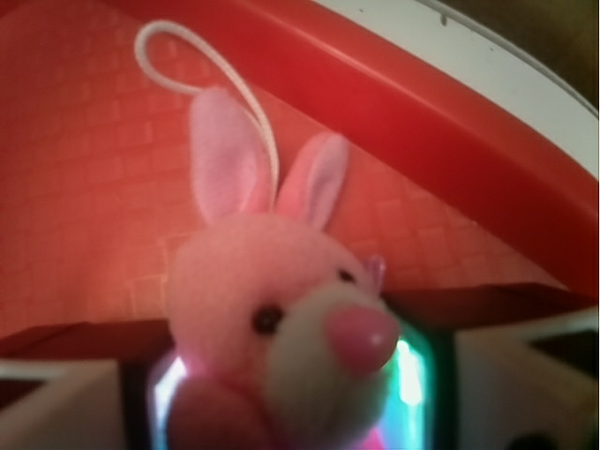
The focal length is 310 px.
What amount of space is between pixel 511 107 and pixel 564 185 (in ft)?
0.120

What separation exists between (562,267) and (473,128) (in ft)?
0.155

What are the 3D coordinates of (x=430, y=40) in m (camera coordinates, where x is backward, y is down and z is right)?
(-0.095, -0.061, 0.047)

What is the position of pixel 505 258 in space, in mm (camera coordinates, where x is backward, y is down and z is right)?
(-82, 8, 61)

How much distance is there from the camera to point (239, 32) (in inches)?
3.25

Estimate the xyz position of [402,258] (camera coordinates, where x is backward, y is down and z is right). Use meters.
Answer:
(-0.081, 0.008, 0.031)

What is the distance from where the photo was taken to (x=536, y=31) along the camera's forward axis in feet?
0.316

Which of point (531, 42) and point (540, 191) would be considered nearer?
point (540, 191)

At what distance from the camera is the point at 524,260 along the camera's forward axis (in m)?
0.082

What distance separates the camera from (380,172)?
85 millimetres

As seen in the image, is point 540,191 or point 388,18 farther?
point 388,18

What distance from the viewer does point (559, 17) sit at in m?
0.091

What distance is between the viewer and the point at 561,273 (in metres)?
0.079

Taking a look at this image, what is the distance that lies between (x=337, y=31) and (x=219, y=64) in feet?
0.118

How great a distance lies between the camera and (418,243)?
8.2 cm

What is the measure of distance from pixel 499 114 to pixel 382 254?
0.044m

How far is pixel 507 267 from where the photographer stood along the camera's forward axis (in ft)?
0.266

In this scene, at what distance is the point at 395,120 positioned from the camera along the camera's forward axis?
0.077m

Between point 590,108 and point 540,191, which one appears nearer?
point 540,191
